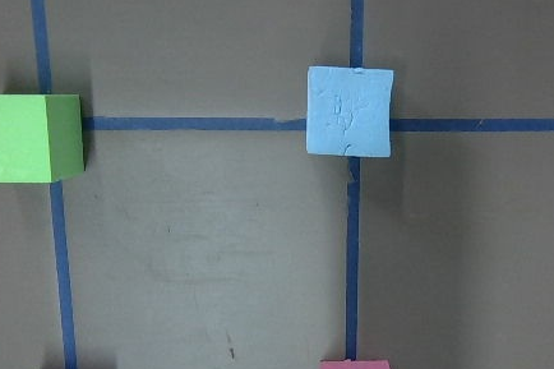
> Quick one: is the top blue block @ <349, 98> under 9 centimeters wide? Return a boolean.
true
